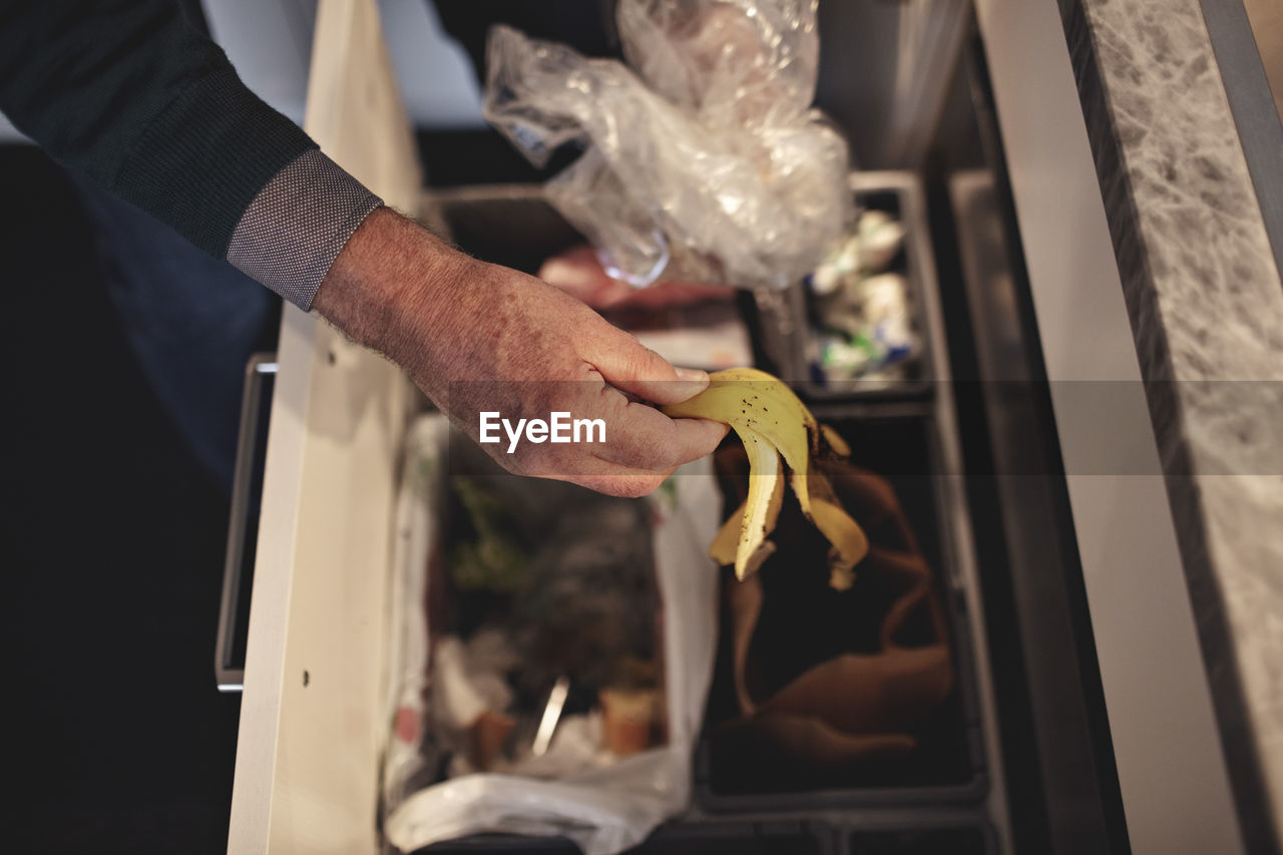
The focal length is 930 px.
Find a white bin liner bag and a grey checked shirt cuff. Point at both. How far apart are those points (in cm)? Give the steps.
White bin liner bag: at (580, 792), depth ≈ 61.6 cm
Grey checked shirt cuff: at (299, 227), depth ≈ 50.3 cm
Difference across the image ≈ 38.1 cm
Depth difference = 61.6 - 50.3 = 11.3 cm
Distance = √(difference across the image² + depth difference²) = √(38.1² + 11.3²) = 39.7 cm
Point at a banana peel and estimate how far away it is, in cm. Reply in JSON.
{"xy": [766, 448], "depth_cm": 48.3}
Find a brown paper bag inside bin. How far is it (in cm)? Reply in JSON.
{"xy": [833, 635], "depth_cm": 63.3}
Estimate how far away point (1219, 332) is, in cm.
41.4
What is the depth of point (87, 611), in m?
0.935
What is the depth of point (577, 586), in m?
0.773
